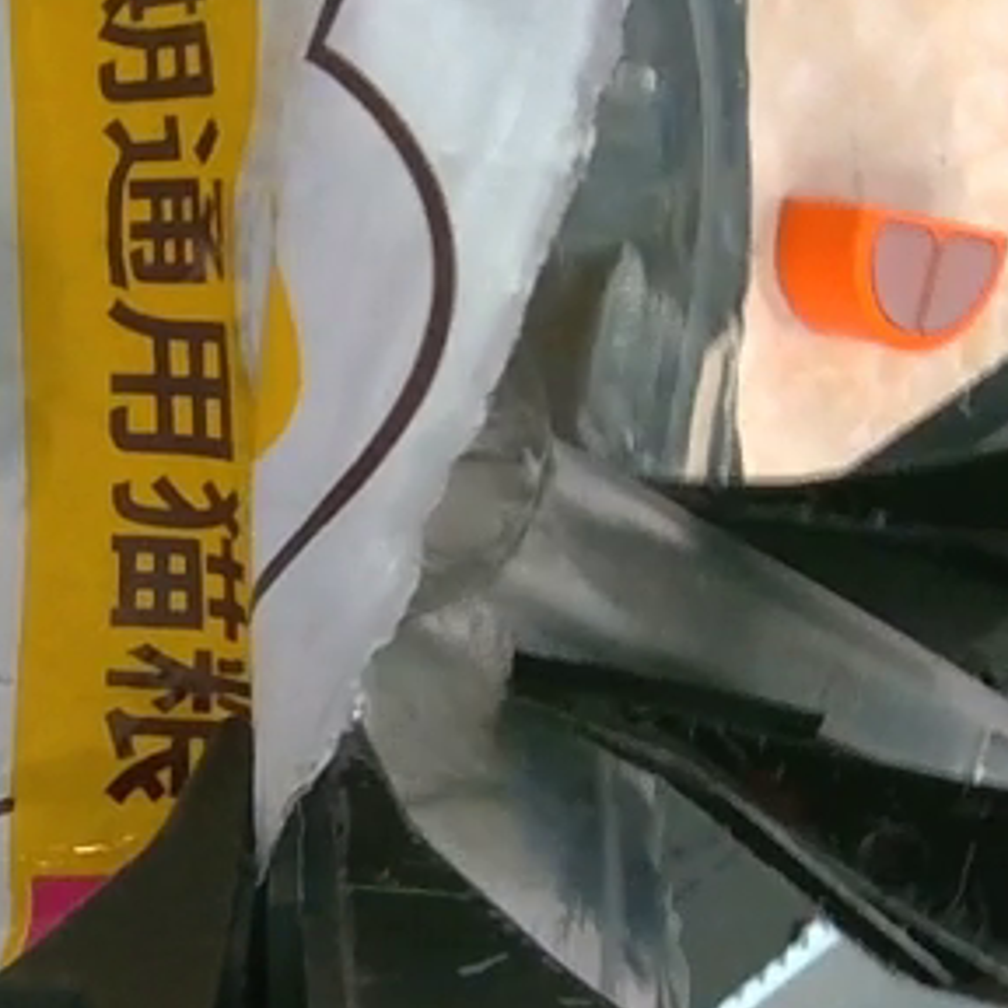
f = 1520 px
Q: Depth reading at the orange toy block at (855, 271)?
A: About 42.8 cm
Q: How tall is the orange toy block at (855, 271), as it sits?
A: About 3.3 cm
